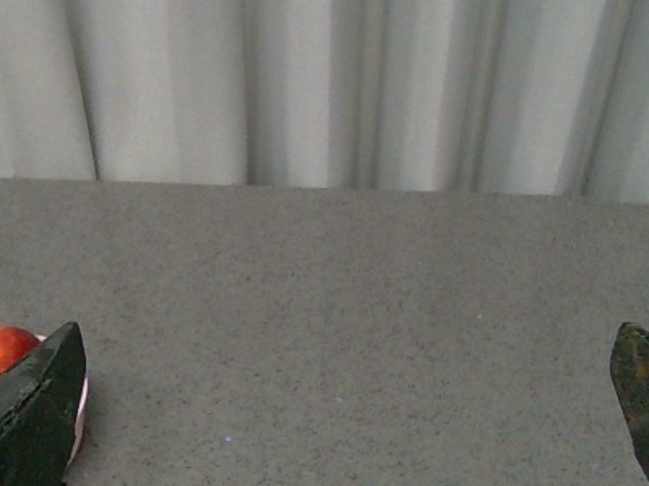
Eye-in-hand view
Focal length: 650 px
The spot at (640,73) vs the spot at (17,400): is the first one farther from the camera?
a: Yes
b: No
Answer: a
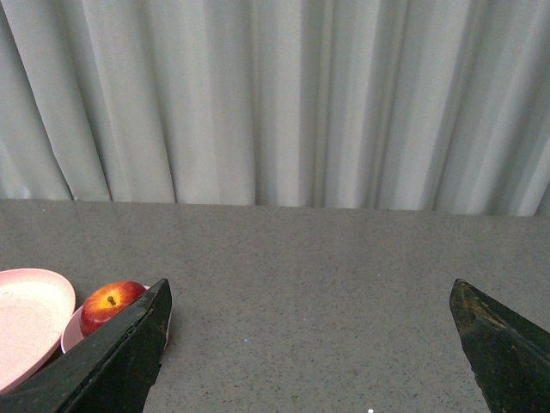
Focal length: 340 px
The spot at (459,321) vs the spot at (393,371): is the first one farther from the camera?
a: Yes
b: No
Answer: b
